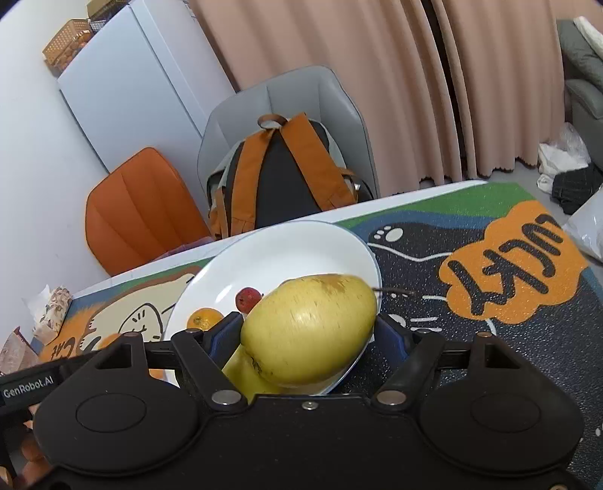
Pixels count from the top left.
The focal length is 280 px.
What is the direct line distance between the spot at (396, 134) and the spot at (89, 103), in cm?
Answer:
140.3 cm.
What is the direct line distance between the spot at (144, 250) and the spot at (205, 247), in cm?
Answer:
73.0 cm.
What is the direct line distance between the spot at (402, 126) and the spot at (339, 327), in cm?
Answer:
136.2 cm.
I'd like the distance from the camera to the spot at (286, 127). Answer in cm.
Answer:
58.9 cm.
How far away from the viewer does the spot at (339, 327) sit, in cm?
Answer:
11.3 cm.
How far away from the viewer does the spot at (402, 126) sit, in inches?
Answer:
48.7 in.
